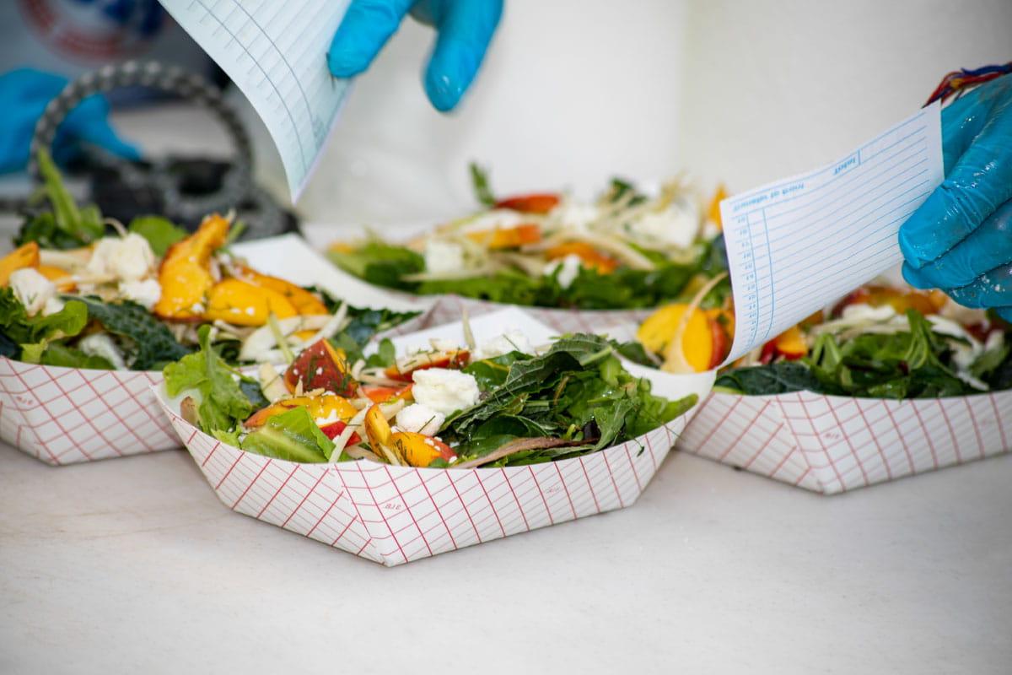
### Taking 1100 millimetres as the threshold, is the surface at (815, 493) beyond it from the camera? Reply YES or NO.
NO

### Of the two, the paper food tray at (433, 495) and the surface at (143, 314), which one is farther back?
The surface at (143, 314)

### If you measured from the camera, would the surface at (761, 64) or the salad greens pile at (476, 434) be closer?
The salad greens pile at (476, 434)

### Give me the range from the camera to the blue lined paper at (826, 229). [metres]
Approximately 0.521 metres

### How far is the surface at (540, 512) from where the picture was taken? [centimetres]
Approximately 55.8 centimetres

